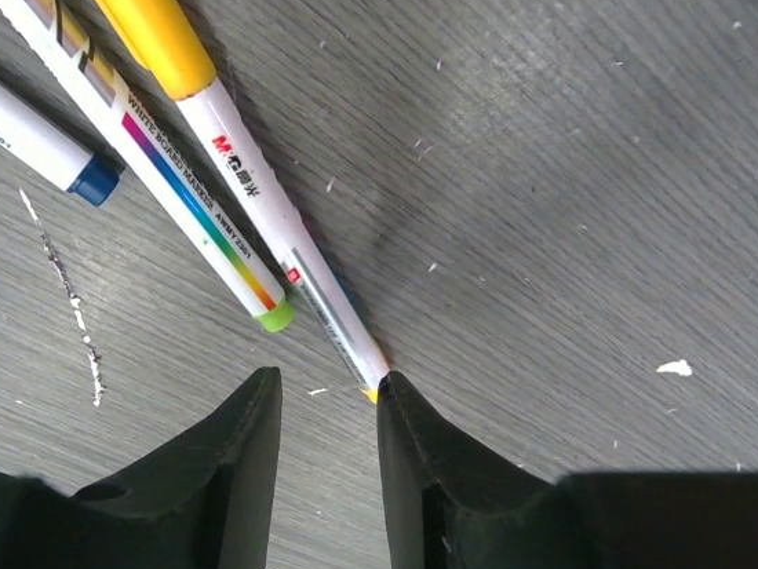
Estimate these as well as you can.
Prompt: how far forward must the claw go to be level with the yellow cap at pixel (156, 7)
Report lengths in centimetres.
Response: 2.7 cm

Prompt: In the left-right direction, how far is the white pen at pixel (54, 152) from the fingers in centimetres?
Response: left: 5.6 cm

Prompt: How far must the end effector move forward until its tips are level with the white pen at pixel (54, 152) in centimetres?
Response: 2.3 cm

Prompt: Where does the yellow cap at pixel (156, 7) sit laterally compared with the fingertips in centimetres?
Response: left: 2.9 cm

